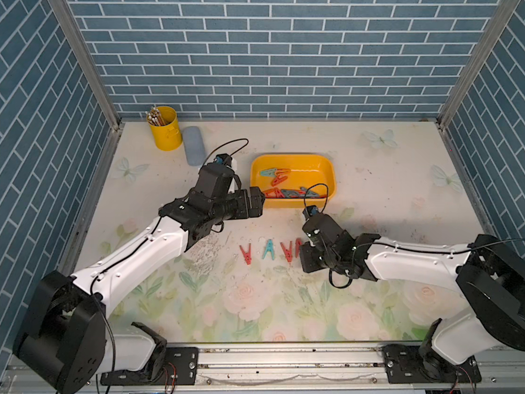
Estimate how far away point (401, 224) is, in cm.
98.4
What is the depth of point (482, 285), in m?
0.45
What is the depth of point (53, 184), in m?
0.91
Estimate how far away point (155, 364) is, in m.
0.65
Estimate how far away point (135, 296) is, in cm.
85.3
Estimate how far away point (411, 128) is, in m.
1.23
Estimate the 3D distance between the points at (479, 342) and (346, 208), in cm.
49.3
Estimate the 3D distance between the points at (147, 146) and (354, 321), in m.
0.81
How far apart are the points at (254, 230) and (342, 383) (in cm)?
40.6
